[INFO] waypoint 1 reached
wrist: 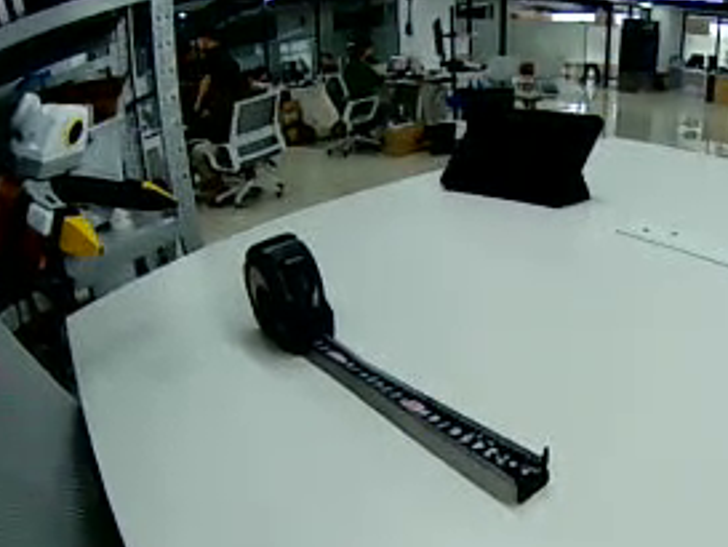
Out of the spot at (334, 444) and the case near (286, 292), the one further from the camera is the case near (286, 292).
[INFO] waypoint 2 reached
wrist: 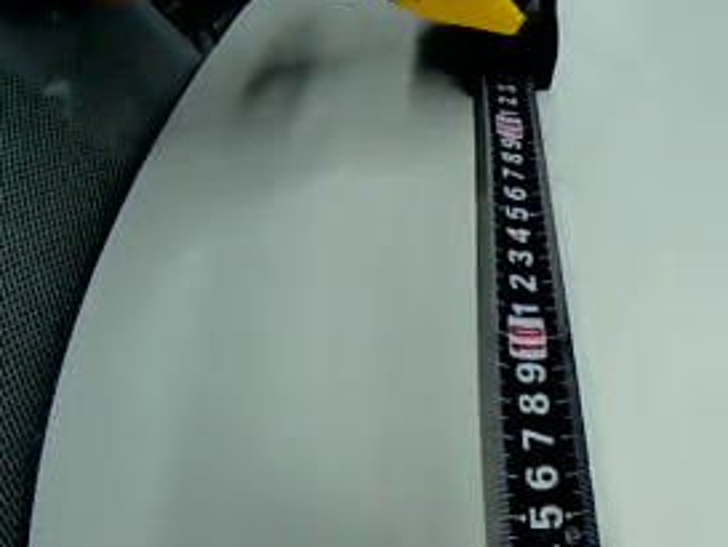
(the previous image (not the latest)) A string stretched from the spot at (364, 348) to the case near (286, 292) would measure 7.7 centimeters.
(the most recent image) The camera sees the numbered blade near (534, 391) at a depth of 13.1 centimeters.
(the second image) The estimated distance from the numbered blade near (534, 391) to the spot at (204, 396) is 11.1 centimeters.
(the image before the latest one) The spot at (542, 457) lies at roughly 27.0 centimeters from the camera.
